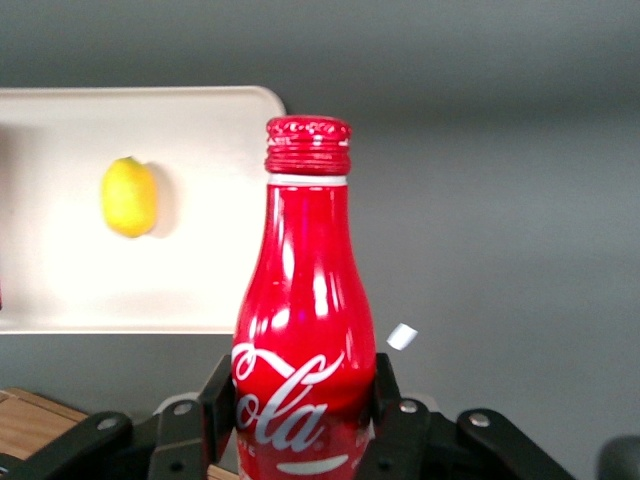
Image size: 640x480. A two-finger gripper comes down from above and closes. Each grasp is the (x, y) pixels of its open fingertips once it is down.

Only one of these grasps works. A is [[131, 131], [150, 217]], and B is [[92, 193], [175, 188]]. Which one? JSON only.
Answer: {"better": "B", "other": "finger_hits_object"}

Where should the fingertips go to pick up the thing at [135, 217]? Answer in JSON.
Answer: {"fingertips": [[98, 201], [171, 197]]}

